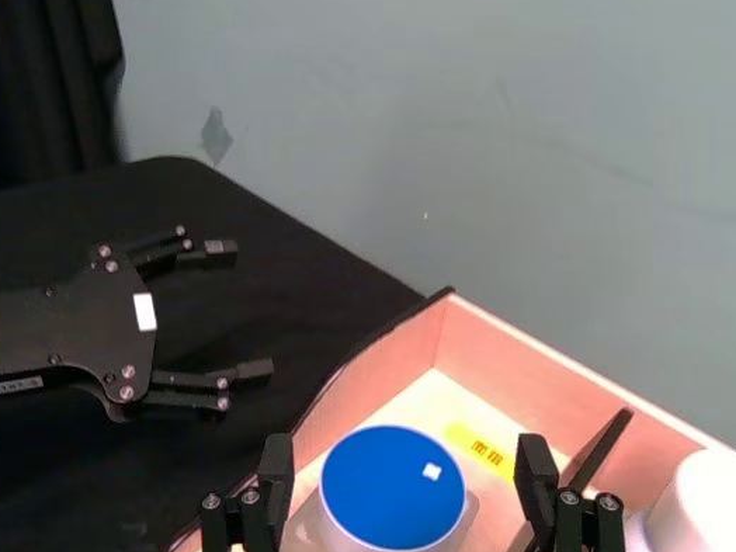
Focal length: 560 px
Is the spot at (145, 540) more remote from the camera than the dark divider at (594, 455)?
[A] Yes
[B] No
[A]
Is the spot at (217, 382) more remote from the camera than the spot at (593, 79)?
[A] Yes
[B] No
[B]
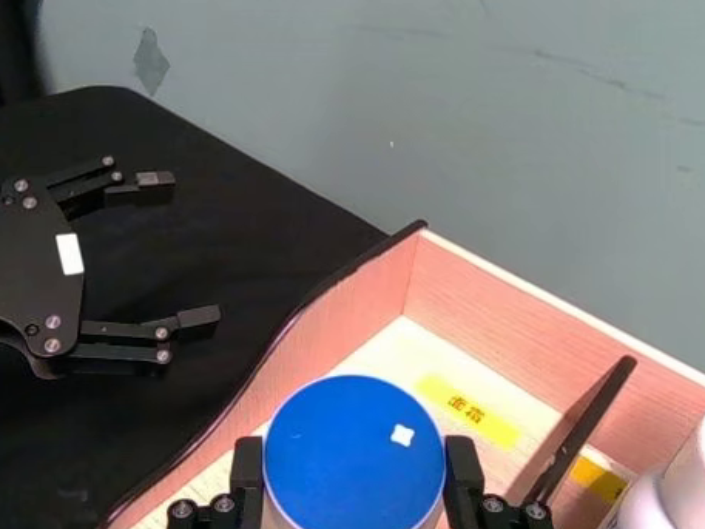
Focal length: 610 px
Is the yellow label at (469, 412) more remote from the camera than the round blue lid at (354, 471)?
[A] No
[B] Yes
[B]
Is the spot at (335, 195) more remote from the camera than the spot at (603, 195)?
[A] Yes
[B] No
[A]
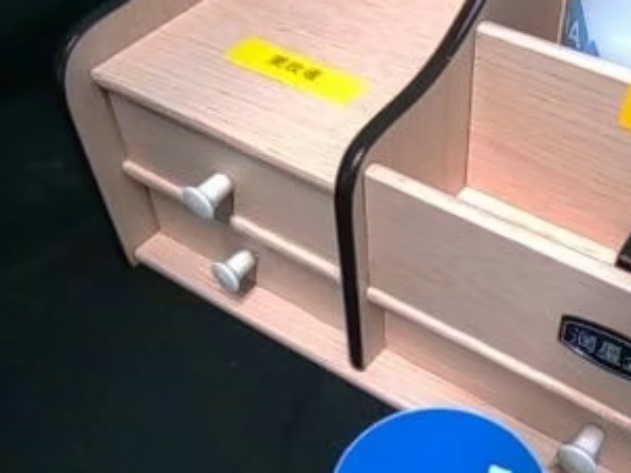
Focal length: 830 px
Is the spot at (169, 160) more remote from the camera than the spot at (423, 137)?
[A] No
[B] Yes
[B]
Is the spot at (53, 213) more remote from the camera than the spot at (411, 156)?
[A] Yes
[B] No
[A]
